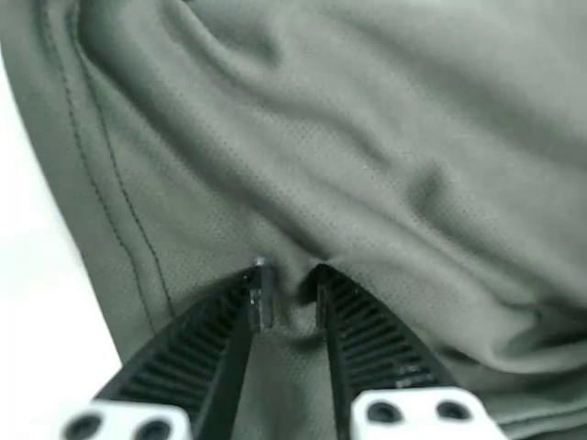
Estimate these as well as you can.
**Question:** What depth does the camera see the point at column 244, row 74 at? Answer in inches. Leave out the unit.
**Answer:** 4.5

**Question:** does the camera sit more than 10 in from the point at column 570, row 169
Reply YES or NO.
**Answer:** NO

**Question:** Which object lies further away from the lens, the point at column 387, row 41 or the point at column 156, row 417?
**Answer:** point at column 387, row 41

**Question:** What distance separates the point at column 156, row 417 from the point at column 187, row 395? Answer in inches. Leave out the unit.
**Answer:** 0.4

**Question:** Measure the straight-line distance from the point at column 570, row 169 to the point at column 227, row 149. Answer in inches. Leave out the unit.
**Answer:** 4.1

**Question:** The point at column 187, row 395 closer than the point at column 234, row 93? Reply YES or NO.
**Answer:** YES

